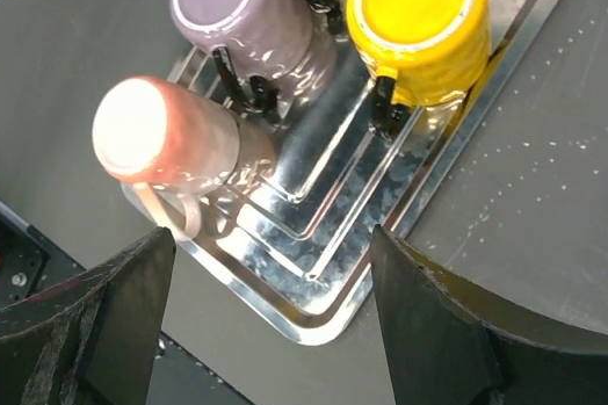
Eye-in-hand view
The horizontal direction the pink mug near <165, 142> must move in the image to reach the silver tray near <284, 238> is right.
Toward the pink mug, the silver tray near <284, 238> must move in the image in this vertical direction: up.
